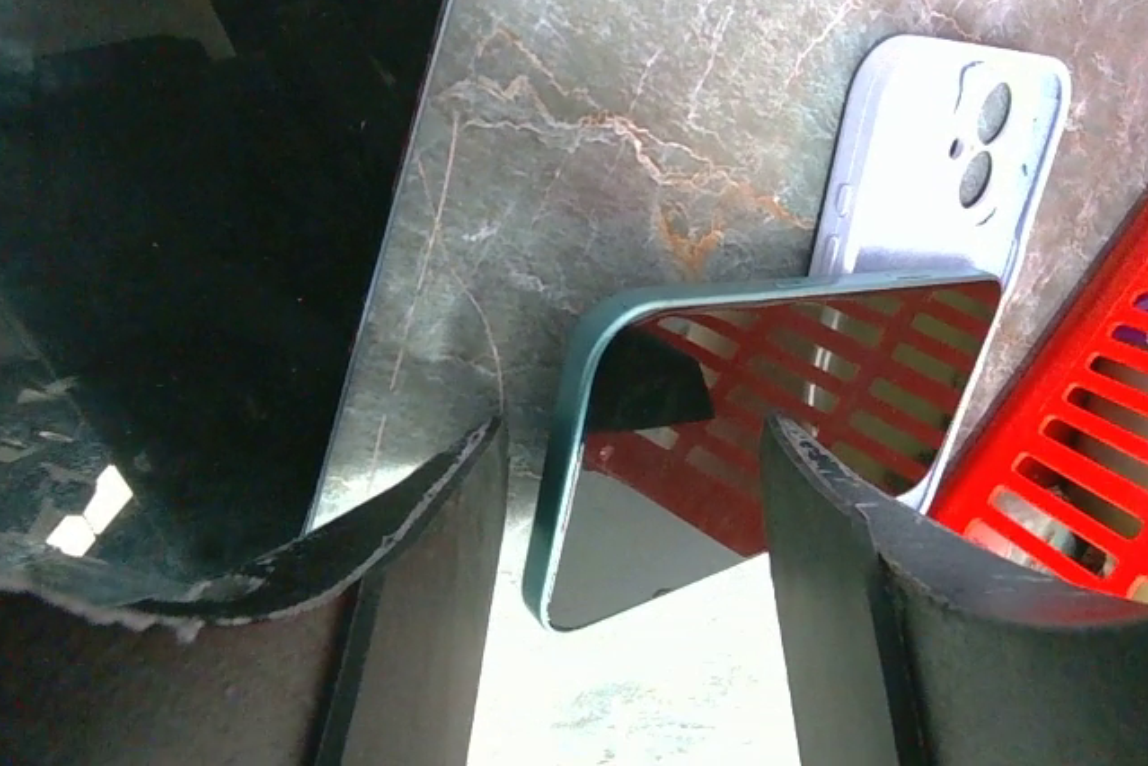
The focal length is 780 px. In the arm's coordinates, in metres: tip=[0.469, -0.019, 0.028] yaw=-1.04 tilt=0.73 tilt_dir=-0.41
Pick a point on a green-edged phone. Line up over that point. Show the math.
Green-edged phone: at (699, 461)
Going straight down, the gripper lands at: (633, 433)
Gap right in the image ≈ 0.014 m
Gap up in the image ≈ -0.010 m
Image right, in the arm's axes = (cos(yaw), sin(yaw)) = (cos(-1.04), sin(-1.04)) = (0.506, -0.862)
Image up, in the arm's axes = (-sin(yaw), cos(yaw)) = (0.862, 0.506)
Move = gap right · image right + gap up · image up = 0.014 · (0.506, -0.862) + (-0.010) · (0.862, 0.506) = (-0.002, -0.017) m
New position = tip + move = (0.469, -0.019) + (-0.002, -0.017) = (0.467, -0.036) m
Distance to move = √((-0.002)² + (-0.017)²) = 0.017 m
Lined up already (within 0.02 m)? 0.017 < 0.02, so yes
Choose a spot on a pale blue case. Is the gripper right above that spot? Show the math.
Pale blue case: at (947, 157)
Going straight down, the gripper lands at: (633, 433)
Gap right in the image ≈ 0.105 m
Gap up in the image ≈ 0.035 m
Image right, in the arm's axes = (cos(yaw), sin(yaw)) = (cos(-1.04), sin(-1.04)) = (0.506, -0.862)
Image up, in the arm's axes = (-sin(yaw), cos(yaw)) = (0.862, 0.506)
Move = gap right · image right + gap up · image up = 0.105 · (0.506, -0.862) + 0.035 · (0.862, 0.506) = (0.083, -0.073) m
New position = tip + move = (0.469, -0.019) + (0.083, -0.073) = (0.552, -0.092) m
Distance to move = √(0.083² + (-0.073)²) = 0.111 m
Lined up (within 0.02 m)? 0.111 ≥ 0.02, so no
